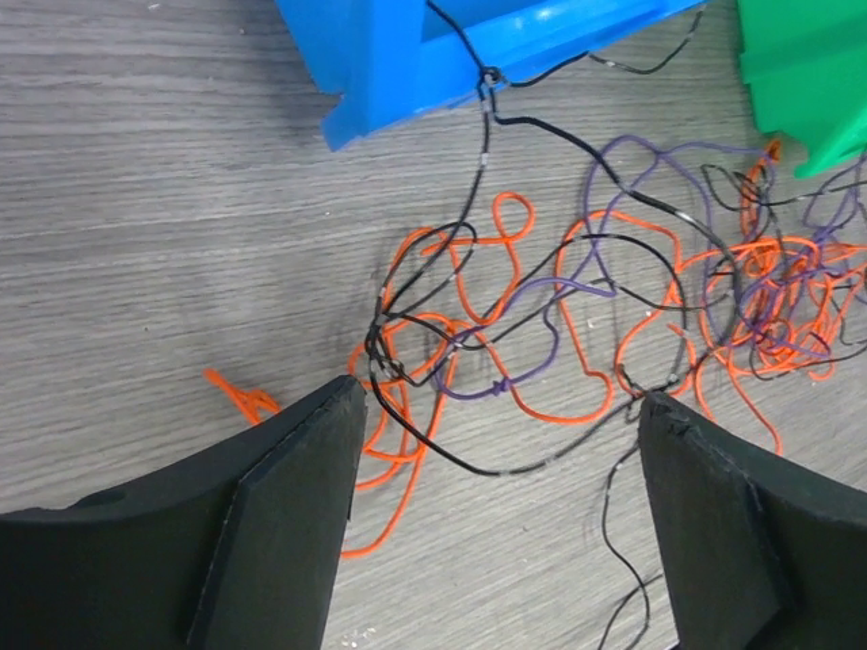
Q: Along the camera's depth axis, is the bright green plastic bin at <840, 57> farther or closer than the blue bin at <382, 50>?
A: farther
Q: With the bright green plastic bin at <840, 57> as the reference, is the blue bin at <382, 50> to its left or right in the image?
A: left
